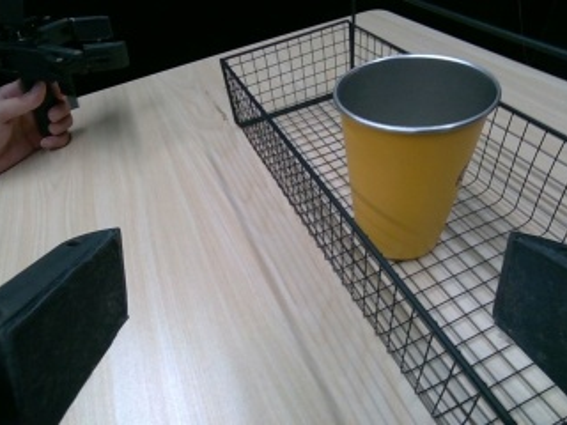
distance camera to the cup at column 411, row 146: 19.0 centimetres
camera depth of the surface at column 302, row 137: 39.8 centimetres
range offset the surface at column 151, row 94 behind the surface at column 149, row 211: 17.5 centimetres
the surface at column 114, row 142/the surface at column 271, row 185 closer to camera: the surface at column 271, row 185
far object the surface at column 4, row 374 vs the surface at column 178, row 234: the surface at column 178, row 234
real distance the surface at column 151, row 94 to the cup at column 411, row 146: 42.8 centimetres
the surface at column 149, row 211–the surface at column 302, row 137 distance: 16.9 centimetres
